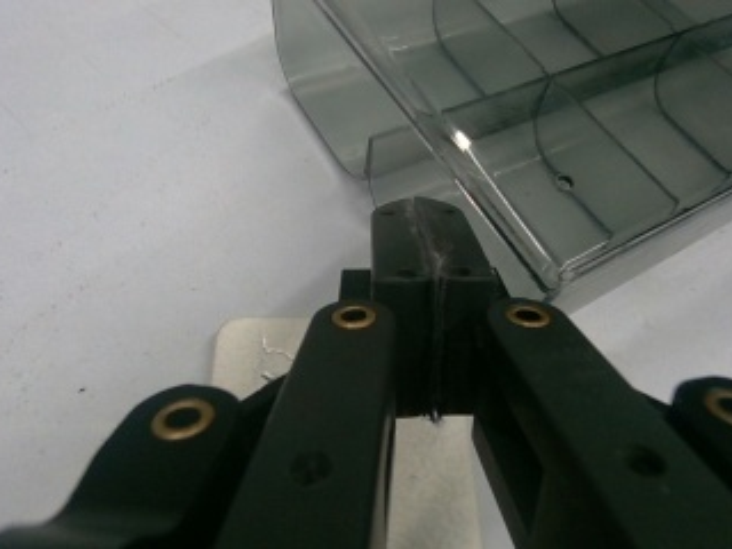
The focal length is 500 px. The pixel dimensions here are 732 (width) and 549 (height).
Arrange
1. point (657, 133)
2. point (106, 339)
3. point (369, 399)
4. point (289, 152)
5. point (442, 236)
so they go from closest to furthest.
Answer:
point (369, 399) < point (442, 236) < point (106, 339) < point (289, 152) < point (657, 133)

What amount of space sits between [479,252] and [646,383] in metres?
0.071

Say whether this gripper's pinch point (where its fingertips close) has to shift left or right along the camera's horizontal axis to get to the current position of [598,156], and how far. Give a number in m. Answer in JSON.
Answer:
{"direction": "right", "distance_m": 0.070}

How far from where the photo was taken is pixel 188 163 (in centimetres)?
15.0

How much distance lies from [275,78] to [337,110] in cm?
2.5

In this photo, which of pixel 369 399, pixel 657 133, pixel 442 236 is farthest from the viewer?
pixel 657 133

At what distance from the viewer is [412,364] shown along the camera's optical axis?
8.5 cm

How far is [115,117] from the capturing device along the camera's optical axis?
0.157m

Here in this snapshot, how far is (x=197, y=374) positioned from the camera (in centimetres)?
11.9

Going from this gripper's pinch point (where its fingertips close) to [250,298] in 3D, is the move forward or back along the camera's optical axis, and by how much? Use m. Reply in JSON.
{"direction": "forward", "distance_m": 0.022}

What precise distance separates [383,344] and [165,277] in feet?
0.264

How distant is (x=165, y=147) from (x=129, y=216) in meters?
0.026

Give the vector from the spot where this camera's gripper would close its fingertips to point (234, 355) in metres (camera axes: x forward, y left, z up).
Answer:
(0.010, 0.040, -0.024)

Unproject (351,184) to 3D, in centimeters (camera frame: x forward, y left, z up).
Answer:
(15.1, 0.4, 2.7)

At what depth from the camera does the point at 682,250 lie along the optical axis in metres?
0.149

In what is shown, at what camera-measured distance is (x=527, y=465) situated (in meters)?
0.071

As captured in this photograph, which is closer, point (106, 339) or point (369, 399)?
point (369, 399)

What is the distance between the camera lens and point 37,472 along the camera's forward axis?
0.348 feet

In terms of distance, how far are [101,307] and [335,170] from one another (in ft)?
0.245

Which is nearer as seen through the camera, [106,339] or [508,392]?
[508,392]

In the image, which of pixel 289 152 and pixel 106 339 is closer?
pixel 106 339

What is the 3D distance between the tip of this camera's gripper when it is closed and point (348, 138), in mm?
68

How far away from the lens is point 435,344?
0.085 metres

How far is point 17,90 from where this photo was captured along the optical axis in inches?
6.27

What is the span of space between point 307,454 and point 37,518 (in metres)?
0.082

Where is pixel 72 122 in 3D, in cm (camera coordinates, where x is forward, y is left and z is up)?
(15.4, 9.0, 4.6)

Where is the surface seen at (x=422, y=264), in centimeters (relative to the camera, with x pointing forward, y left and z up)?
(8.9, -1.0, 0.2)
